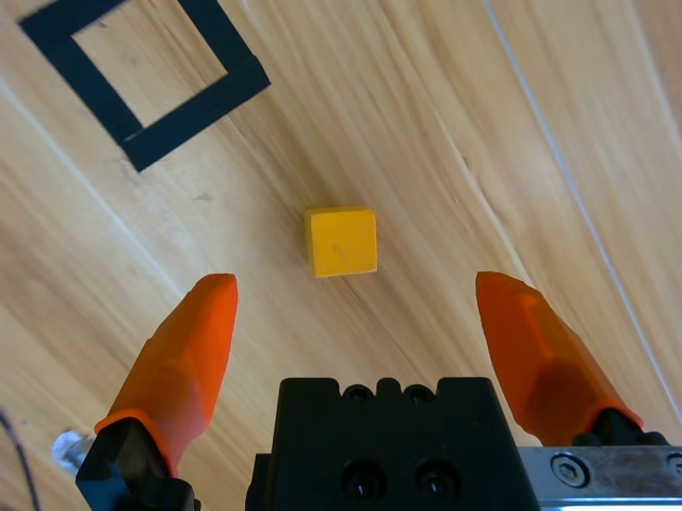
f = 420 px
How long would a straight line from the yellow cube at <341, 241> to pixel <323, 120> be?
8.5 cm
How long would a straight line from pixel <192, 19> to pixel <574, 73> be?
26.9 cm
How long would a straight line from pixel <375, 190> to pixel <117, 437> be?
24.0 cm
